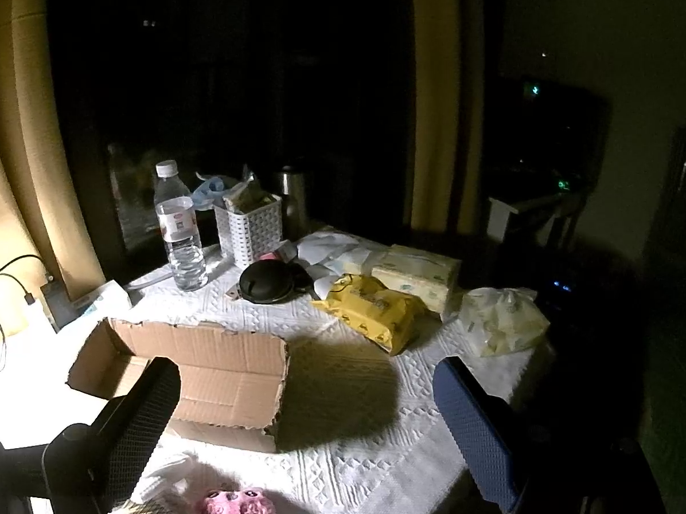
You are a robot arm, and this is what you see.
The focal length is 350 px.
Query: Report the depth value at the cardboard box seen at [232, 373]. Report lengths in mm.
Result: 440 millimeters
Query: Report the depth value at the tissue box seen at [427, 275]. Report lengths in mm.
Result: 502 millimeters
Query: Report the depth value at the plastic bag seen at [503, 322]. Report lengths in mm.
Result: 447 millimeters
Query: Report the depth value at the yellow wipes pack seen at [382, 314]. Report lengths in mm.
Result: 470 millimeters
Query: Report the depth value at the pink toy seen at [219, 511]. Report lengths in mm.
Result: 257 millimeters
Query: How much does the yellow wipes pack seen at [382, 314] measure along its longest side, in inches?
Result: 5.3 inches
